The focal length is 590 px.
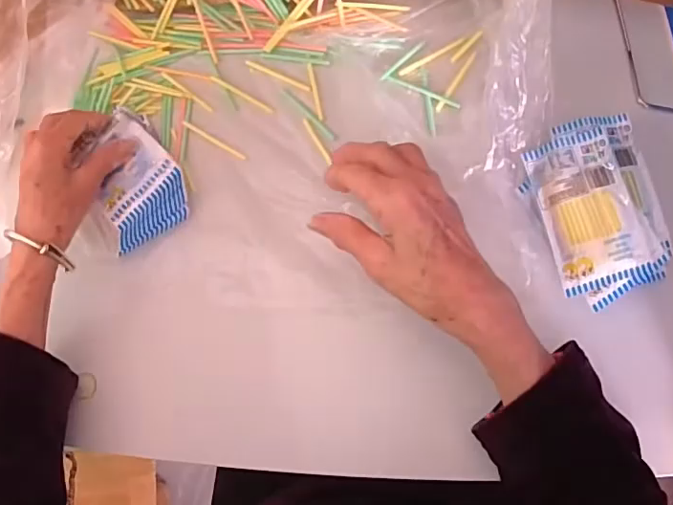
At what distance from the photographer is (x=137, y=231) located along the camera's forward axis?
43.0 cm

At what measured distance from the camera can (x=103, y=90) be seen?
0.47 meters

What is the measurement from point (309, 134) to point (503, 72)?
154 mm

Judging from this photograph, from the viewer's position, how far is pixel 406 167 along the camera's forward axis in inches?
13.83

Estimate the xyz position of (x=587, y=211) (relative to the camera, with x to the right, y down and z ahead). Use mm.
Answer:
(174, -30, 378)

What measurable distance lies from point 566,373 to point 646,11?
13.37 inches

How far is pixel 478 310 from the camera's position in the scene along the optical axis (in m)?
0.31

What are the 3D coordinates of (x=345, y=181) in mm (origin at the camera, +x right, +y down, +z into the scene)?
(6, -43, 357)

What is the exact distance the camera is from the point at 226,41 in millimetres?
476

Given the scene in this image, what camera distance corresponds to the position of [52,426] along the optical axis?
0.37 metres

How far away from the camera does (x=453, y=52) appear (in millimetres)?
445

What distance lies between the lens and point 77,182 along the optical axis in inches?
15.40

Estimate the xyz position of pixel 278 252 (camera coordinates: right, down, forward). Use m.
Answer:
(-0.042, 0.000, 0.421)

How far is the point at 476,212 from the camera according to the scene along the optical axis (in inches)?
16.03
